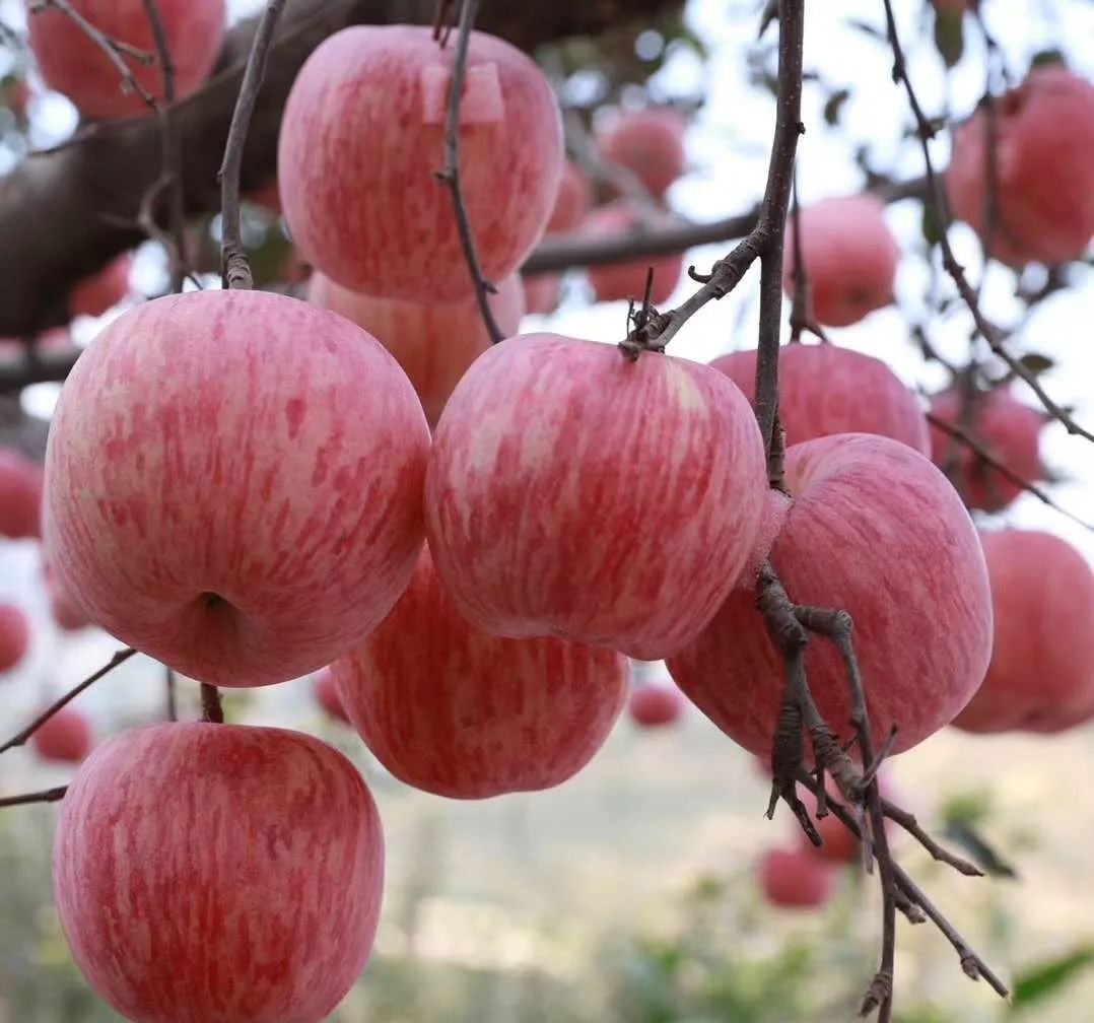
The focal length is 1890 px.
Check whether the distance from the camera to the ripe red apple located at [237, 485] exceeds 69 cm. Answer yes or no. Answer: No
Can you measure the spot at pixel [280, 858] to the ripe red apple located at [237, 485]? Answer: 11.2 cm
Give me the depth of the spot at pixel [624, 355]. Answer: 40.7 cm
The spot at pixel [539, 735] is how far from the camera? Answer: 49.6 cm
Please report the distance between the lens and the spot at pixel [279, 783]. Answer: 47.0 cm
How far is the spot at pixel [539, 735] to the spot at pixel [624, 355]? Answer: 12.9 cm
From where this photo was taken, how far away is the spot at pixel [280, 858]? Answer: 46.4 cm
